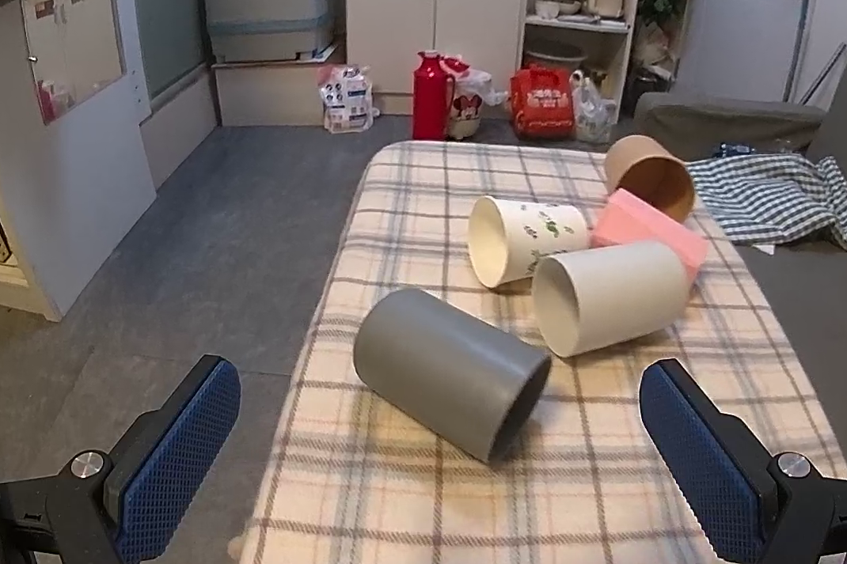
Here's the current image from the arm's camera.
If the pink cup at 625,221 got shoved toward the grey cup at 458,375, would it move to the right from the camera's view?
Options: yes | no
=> no
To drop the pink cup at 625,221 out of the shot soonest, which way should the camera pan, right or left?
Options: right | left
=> left
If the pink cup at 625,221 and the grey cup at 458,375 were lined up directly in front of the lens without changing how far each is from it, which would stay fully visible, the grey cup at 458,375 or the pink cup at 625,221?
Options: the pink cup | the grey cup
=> the grey cup
